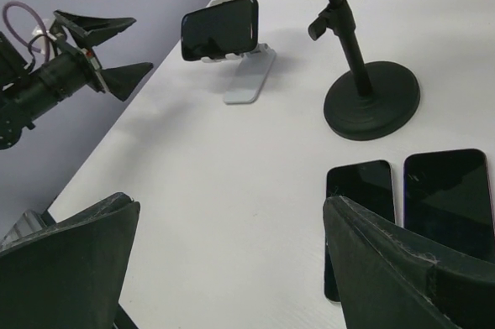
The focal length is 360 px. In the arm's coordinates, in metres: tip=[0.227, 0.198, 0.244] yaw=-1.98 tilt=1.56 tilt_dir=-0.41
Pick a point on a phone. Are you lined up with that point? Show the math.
Phone: pixel (447, 195)
Spot straight below the gripper: (381, 328)
Gap right in the image ≈ 0.087 m
Gap up in the image ≈ 0.101 m
Image right, in the arm's axes = (cos(yaw), sin(yaw)) = (cos(-1.98), sin(-1.98)) = (-0.398, -0.917)
Image up, in the arm's axes = (-sin(yaw), cos(yaw)) = (0.917, -0.398)
Move = gap right * image right + gap up * image up = 0.087 * (-0.398, -0.917) + 0.101 * (0.917, -0.398) = (0.058, -0.120) m
Target = tip + move = (0.227, 0.198) + (0.058, -0.120) = (0.285, 0.078) m
Length of the move = sqrt(0.058^2 + (-0.120)^2) = 0.133 m
Lined up (within 0.02 m)? 0.133 >= 0.02, so no
